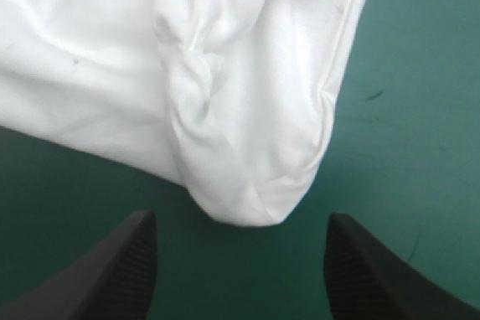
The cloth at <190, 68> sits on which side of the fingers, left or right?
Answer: Left, as far as I can tell.
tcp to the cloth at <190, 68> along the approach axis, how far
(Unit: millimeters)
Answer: Still 43 mm.
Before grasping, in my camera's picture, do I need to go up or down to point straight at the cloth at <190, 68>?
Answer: Needs to go up.
